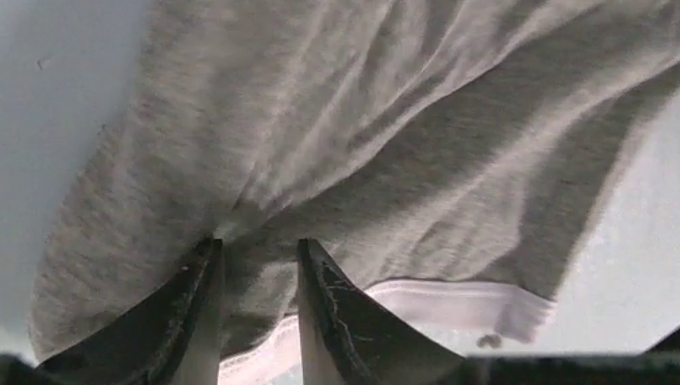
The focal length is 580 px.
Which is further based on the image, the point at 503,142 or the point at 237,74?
the point at 503,142

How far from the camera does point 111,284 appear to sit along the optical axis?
13.9 cm

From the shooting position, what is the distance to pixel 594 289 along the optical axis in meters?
0.29

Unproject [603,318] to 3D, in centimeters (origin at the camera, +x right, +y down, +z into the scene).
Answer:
(13.0, 6.3, 31.1)

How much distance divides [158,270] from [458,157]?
89 millimetres

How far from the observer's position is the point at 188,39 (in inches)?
4.71

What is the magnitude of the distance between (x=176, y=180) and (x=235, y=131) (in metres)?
0.02

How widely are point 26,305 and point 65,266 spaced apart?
1.8 centimetres

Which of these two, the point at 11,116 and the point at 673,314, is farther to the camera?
the point at 673,314

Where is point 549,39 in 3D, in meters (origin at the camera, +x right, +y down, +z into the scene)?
(0.059, -0.044, 0.174)

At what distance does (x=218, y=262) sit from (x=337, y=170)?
0.136 ft

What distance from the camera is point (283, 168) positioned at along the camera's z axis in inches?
5.68

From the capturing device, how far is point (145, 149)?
12.6 cm

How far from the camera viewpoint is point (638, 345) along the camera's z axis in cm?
35.2

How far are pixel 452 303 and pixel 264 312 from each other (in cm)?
8.1

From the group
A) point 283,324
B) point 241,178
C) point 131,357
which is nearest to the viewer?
point 131,357

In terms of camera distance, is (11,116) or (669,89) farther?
(669,89)

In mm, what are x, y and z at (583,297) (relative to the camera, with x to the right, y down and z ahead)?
(112, 49, 288)

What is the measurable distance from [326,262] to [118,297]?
5.7 cm

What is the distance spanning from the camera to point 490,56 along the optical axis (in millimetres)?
163

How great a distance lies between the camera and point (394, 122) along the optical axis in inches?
6.05

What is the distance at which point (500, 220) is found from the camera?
0.658ft

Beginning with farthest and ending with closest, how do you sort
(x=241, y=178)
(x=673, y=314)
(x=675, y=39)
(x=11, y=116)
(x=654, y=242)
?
(x=673, y=314), (x=654, y=242), (x=675, y=39), (x=241, y=178), (x=11, y=116)
